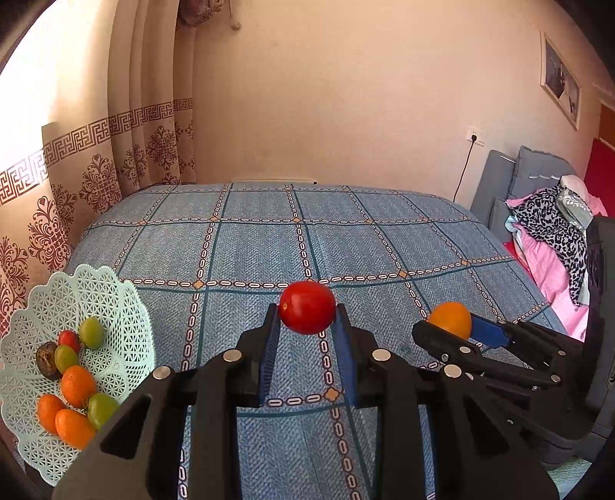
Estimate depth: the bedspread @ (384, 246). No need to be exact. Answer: 333 millimetres.
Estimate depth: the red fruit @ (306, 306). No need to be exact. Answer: 107 millimetres.
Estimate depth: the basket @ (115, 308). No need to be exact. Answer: 167 millimetres.
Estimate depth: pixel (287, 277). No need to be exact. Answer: 271 millimetres.
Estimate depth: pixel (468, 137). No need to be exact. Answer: 1024 millimetres.
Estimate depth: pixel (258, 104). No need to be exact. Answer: 854 millimetres.
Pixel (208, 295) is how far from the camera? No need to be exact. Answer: 229 millimetres.
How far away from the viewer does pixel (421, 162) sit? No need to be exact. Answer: 1107 millimetres.
